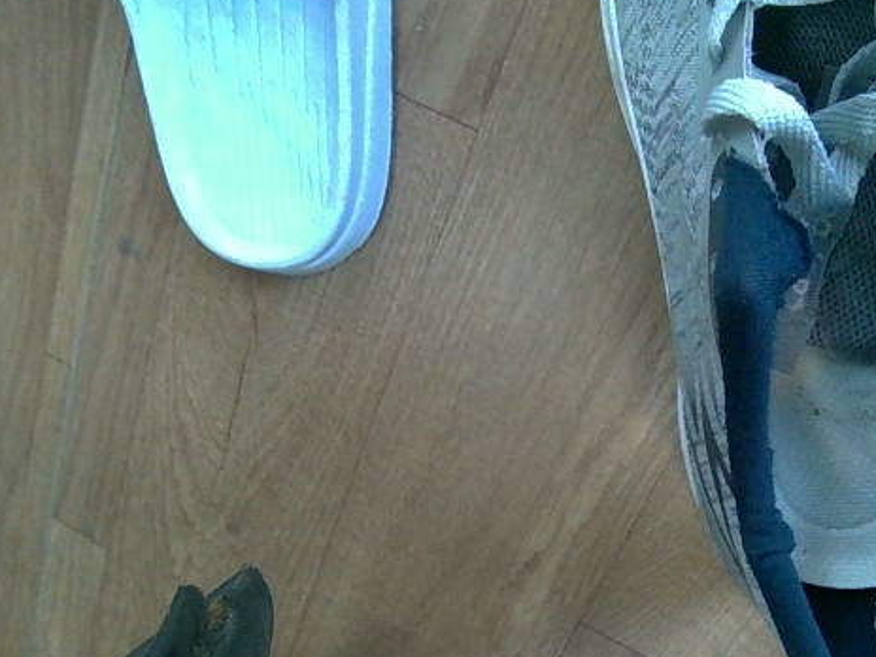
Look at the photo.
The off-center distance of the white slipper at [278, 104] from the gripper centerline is 82 millimeters left.
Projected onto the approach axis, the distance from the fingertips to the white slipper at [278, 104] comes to 189 millimeters.
